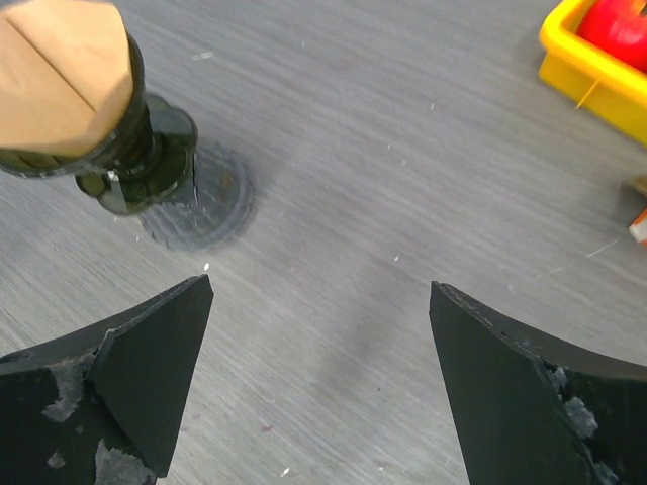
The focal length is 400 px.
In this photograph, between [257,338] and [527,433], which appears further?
[257,338]

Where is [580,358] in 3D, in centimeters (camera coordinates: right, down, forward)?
(5.0, 2.3, 7.7)

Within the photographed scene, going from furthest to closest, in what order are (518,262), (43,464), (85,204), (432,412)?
1. (85,204)
2. (518,262)
3. (432,412)
4. (43,464)

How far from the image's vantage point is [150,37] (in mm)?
454

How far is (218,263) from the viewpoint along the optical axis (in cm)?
36.5

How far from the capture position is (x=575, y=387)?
0.064m

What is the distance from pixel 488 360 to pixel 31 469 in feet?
0.311

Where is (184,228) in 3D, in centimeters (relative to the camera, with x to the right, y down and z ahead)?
(-12.6, -1.2, 35.6)

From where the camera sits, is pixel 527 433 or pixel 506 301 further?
pixel 506 301

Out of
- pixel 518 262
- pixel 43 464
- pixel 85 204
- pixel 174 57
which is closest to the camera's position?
pixel 43 464

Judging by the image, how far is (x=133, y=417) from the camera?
93 millimetres

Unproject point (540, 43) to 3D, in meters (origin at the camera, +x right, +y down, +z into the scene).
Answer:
(0.207, -0.190, 0.376)

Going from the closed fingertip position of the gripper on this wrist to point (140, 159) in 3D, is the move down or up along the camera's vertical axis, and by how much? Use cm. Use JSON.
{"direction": "up", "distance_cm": 7.1}

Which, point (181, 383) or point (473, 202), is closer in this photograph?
point (181, 383)

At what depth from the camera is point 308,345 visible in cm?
33.3

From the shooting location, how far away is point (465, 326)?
112 millimetres

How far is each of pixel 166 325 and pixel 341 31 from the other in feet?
1.300

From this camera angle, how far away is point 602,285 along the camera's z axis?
0.311m

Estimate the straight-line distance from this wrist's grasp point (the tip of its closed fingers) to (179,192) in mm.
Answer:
173

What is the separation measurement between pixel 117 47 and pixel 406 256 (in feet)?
0.825

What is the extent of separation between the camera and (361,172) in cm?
36.8

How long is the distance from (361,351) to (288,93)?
26.3cm

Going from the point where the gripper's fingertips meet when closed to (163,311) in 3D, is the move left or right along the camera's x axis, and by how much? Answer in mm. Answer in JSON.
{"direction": "left", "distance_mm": 42}

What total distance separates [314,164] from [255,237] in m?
0.090

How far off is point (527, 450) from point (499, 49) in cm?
40.1

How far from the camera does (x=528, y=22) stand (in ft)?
1.261

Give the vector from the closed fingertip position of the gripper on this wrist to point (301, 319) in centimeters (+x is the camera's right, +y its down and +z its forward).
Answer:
(-1.7, 4.9, 19.0)
